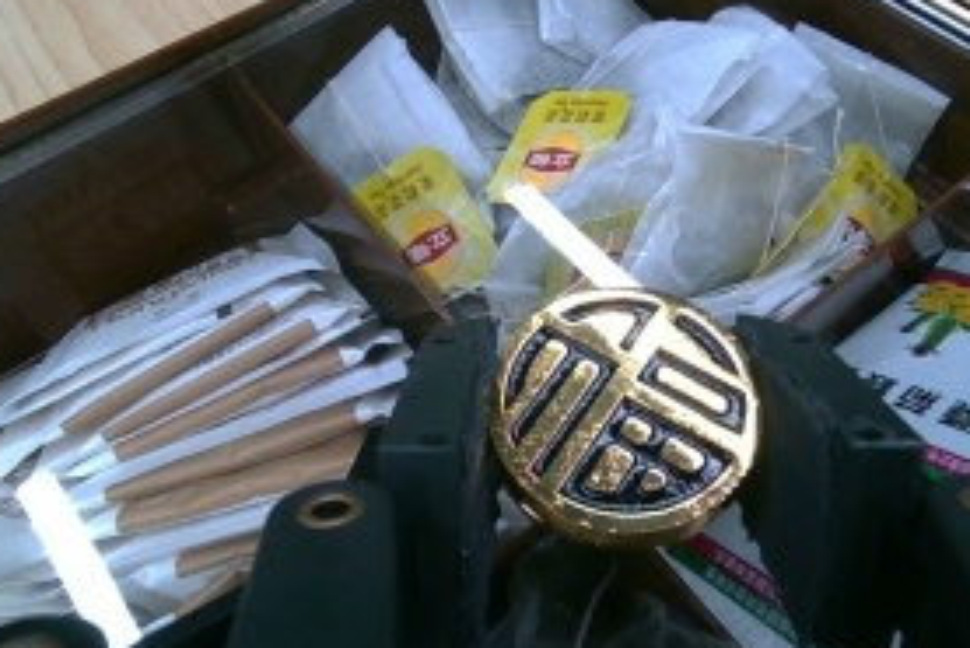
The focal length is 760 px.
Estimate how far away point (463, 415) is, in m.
0.08
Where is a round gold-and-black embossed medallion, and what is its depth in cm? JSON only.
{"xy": [625, 390], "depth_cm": 9.1}
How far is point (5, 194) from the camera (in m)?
0.15
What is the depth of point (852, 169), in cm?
17.6
